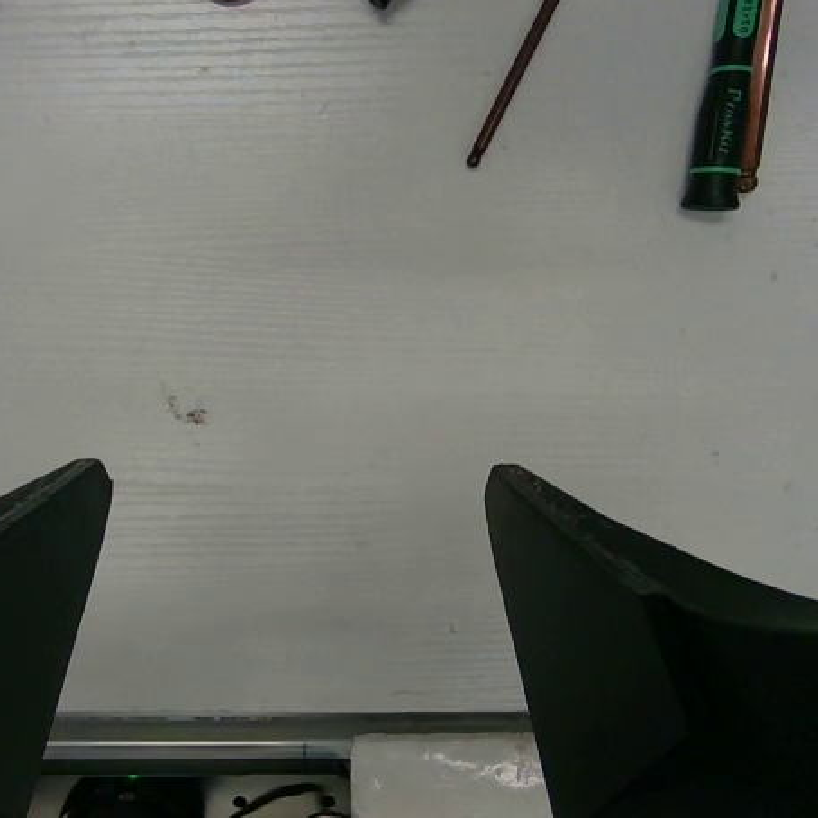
### If the thin hex key located at (x=521, y=65) were stacked directly on top of the screwdriver located at (x=727, y=89), which way would the thin hex key located at (x=521, y=65) have to shift sideways in the image: right or left?
Right.

### If the camera image were flipped horizontally, on which side of the screwdriver located at (x=727, y=89) would the thin hex key located at (x=521, y=65) appear, right or left?
Right.

